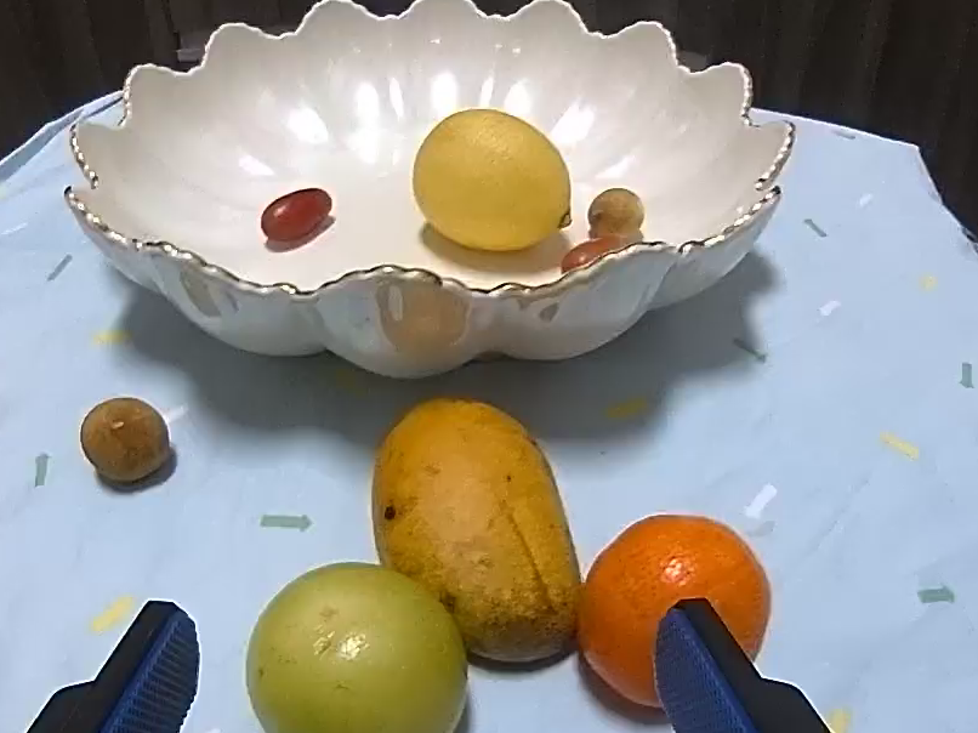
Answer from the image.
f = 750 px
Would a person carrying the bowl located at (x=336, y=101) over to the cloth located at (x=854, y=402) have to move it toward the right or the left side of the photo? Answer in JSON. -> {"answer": "right"}
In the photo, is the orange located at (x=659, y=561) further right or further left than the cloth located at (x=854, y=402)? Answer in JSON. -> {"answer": "left"}
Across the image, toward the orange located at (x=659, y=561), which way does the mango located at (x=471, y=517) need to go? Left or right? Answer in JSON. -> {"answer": "right"}
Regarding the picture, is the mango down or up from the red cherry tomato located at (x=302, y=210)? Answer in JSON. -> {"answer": "down"}
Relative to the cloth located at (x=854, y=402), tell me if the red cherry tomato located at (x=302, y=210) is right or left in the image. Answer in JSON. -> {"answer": "left"}
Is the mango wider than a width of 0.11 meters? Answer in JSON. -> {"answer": false}
